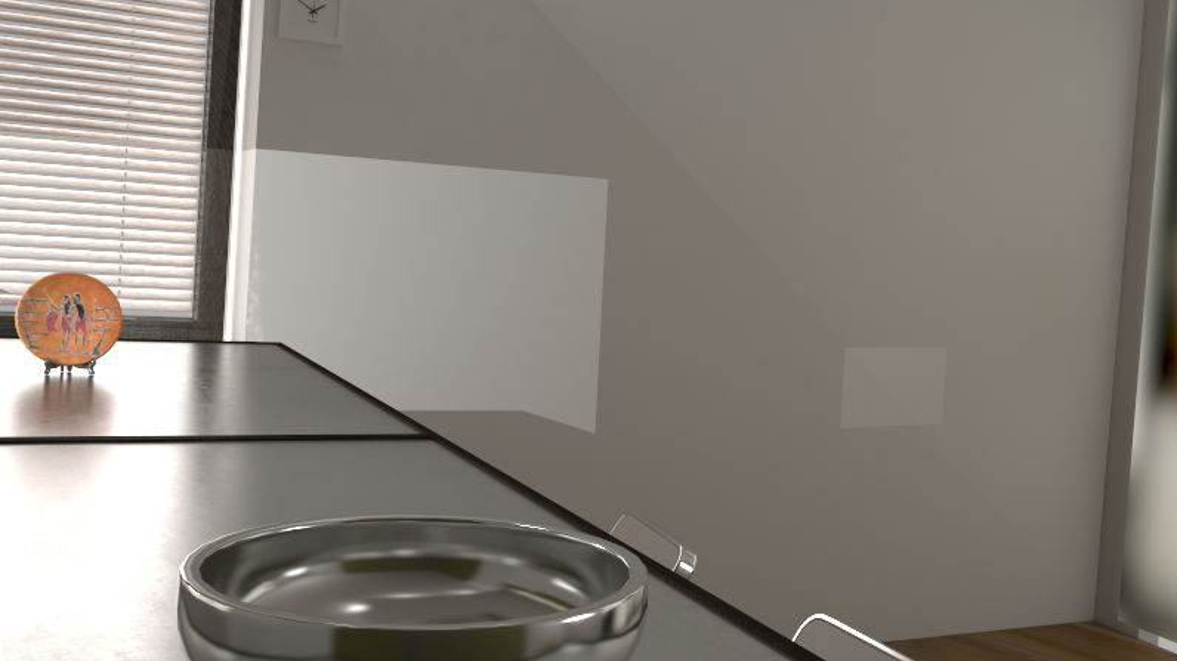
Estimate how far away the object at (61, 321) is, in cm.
251.3
